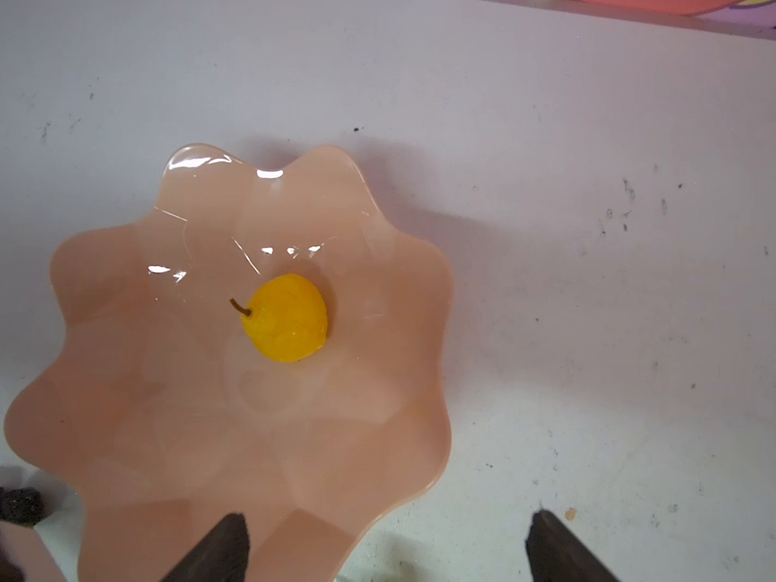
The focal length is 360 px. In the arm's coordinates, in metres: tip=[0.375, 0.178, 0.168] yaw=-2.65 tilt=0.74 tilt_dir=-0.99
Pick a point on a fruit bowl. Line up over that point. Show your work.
Fruit bowl: pixel (186, 430)
Going straight down, the gripper lands at: (400, 481)
Offset right in the picture ≈ -0.143 m
Offset up in the picture ≈ 0.025 m
Picture right, in the arm's axes = (cos(yaw), sin(yaw)) = (cos(-2.65), sin(-2.65)) = (-0.882, -0.472)
Picture up, in the arm's axes = (-sin(yaw), cos(yaw)) = (0.472, -0.882)
Move = offset right × picture right + offset up × picture up = -0.143 × (-0.882, -0.472) + 0.025 × (0.472, -0.882) = (0.138, 0.045) m
Goal = tip + move = (0.375, 0.178) + (0.138, 0.045) = (0.513, 0.223) m
Distance to move = √(0.138² + 0.045²) = 0.145 m
Lined up already (within 0.02 m)? 0.145 ≥ 0.02, so no
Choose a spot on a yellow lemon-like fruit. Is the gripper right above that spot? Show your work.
Yellow lemon-like fruit: pixel (284, 324)
Going straight down, the gripper lands at: (400, 481)
Offset right in the picture ≈ -0.070 m
Offset up in the picture ≈ 0.083 m
Picture right, in the arm's axes = (cos(yaw), sin(yaw)) = (cos(-2.65), sin(-2.65)) = (-0.882, -0.472)
Picture up, in the arm's axes = (-sin(yaw), cos(yaw)) = (0.472, -0.882)
Move = offset right × picture right + offset up × picture up = -0.070 × (-0.882, -0.472) + 0.083 × (0.472, -0.882) = (0.101, -0.040) m
Goal = tip + move = (0.375, 0.178) + (0.101, -0.040) = (0.476, 0.138) m
Distance to move = √(0.101² + (-0.040)²) = 0.109 m
Lined up (within 0.02 m)? 0.109 ≥ 0.02, so no
